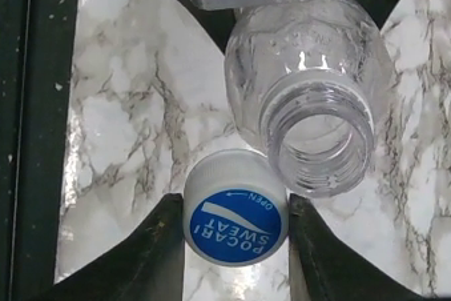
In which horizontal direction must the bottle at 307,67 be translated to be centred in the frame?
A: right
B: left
B
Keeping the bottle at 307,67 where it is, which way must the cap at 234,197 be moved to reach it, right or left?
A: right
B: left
A
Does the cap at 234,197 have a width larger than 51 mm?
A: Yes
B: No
B
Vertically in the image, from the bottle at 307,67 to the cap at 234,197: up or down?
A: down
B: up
A
